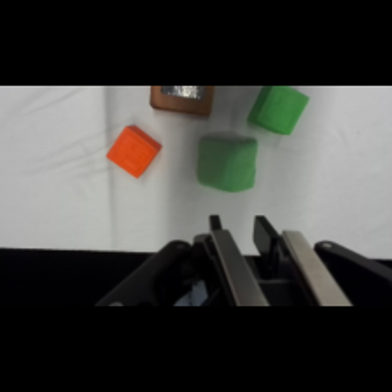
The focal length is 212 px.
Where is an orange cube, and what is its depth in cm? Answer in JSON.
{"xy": [133, 151], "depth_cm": 30.8}
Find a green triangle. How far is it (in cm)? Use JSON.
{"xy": [228, 161], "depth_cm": 32.5}
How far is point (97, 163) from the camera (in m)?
0.36
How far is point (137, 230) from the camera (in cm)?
40.1
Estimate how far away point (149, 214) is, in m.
0.39
